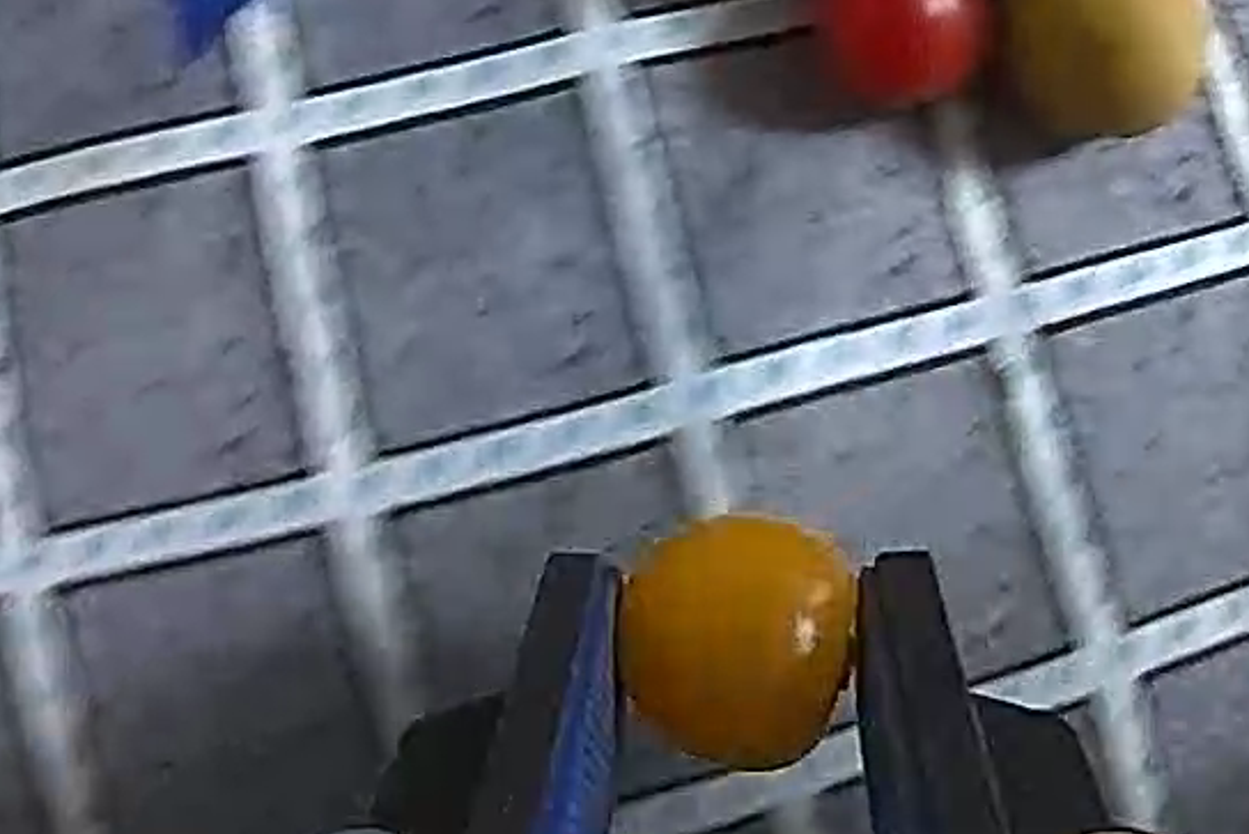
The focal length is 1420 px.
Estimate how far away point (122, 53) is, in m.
0.16
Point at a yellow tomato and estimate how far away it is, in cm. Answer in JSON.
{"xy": [733, 669], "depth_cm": 11.2}
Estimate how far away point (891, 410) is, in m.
0.16
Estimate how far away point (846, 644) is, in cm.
11.6
